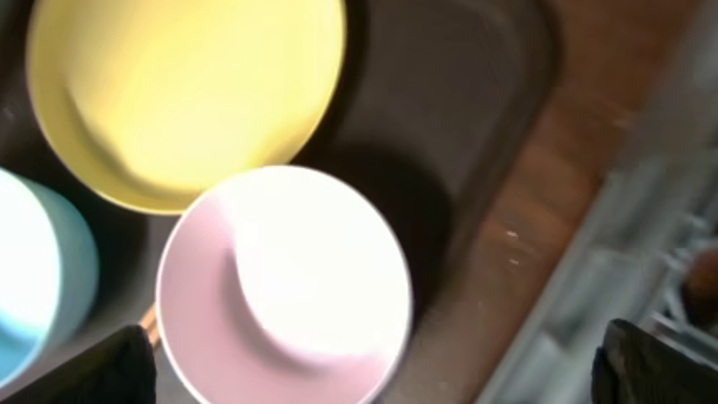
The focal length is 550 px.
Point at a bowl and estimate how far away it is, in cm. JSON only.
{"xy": [282, 294], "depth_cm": 29.0}
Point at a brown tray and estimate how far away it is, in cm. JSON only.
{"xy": [450, 57], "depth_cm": 28.7}
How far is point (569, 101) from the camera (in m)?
0.28
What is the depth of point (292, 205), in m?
0.27
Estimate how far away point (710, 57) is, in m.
0.22
